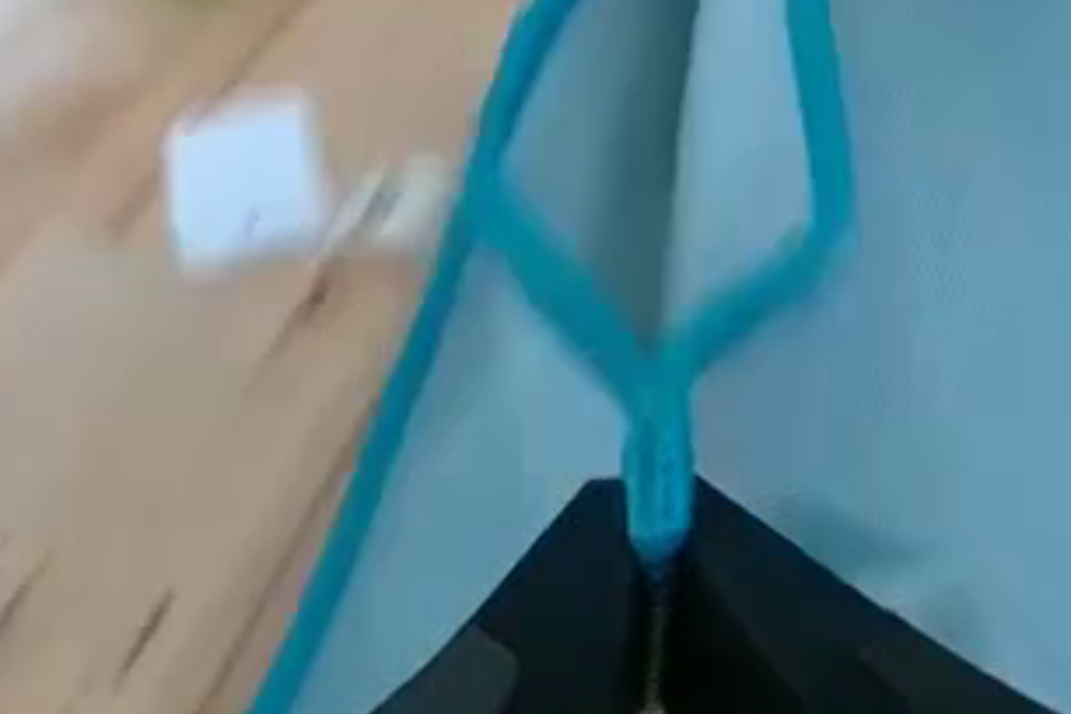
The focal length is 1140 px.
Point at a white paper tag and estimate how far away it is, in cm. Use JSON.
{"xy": [246, 176], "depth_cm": 26.6}
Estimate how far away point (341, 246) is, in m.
0.25
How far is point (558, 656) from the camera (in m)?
0.07
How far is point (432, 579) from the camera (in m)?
0.20
